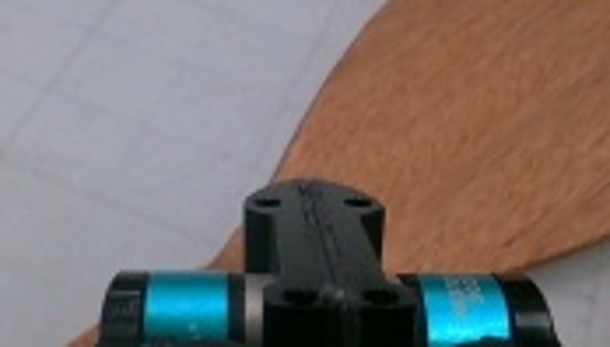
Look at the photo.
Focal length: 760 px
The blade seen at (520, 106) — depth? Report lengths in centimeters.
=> around 17.2 centimeters
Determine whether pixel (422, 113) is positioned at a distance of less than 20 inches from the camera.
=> yes
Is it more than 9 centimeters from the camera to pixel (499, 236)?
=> yes
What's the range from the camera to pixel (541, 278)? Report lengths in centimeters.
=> around 15.3 centimeters
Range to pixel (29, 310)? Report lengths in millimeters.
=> around 133 millimeters
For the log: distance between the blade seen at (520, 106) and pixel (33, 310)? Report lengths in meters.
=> around 0.111 meters
